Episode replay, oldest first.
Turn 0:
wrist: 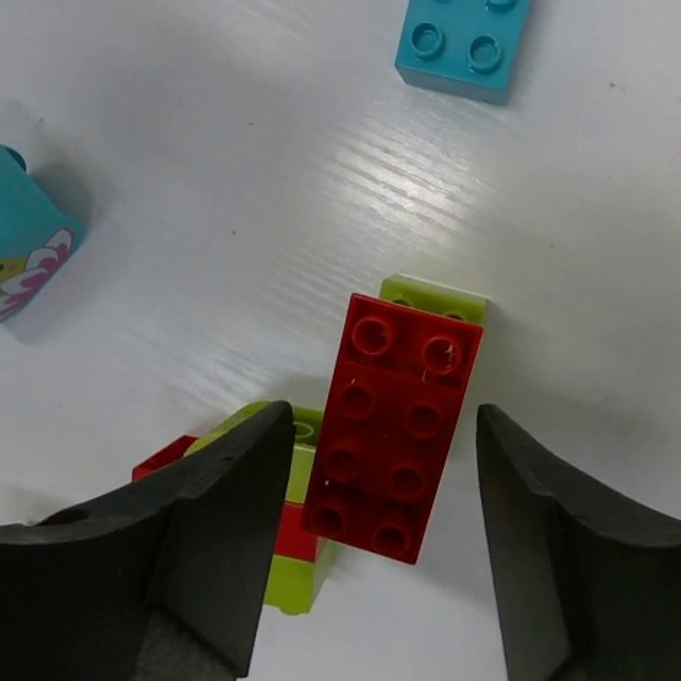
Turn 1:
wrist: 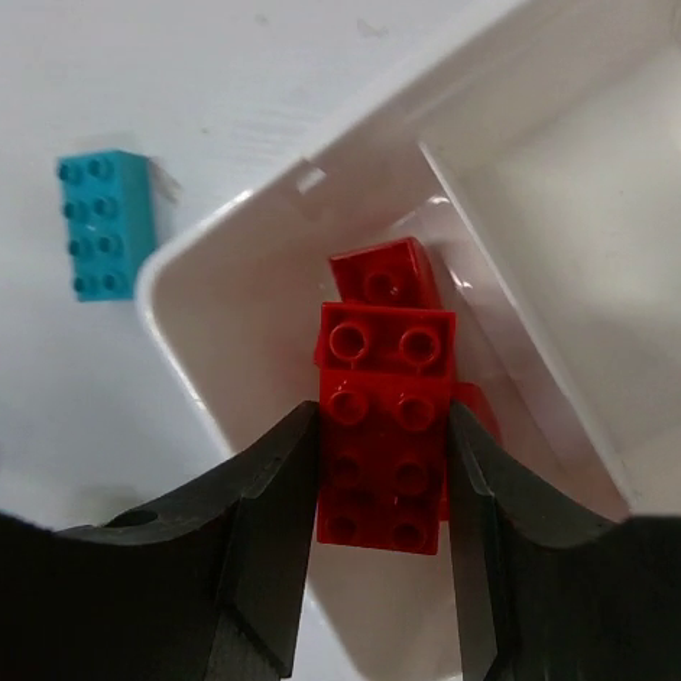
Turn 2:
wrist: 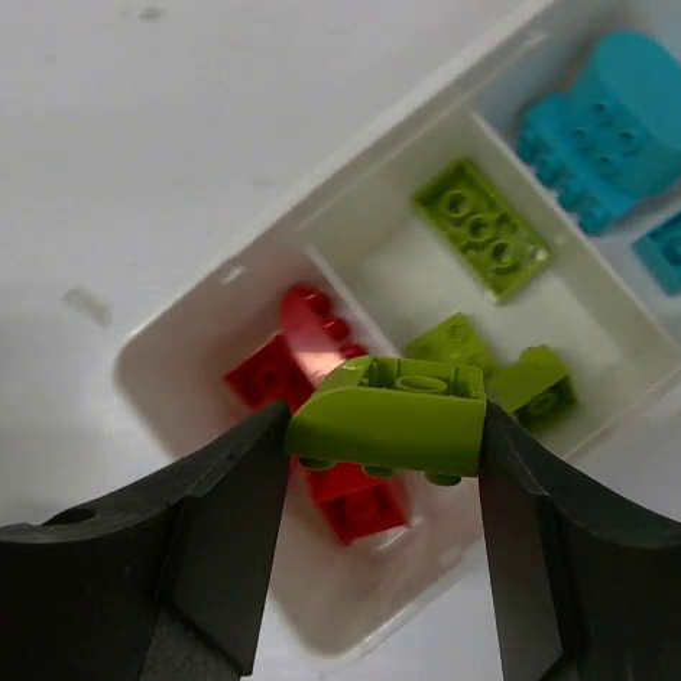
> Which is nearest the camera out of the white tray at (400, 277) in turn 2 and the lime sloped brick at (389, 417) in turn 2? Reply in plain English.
The lime sloped brick sits closer.
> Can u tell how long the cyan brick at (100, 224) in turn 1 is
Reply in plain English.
It's 6.3 cm long.
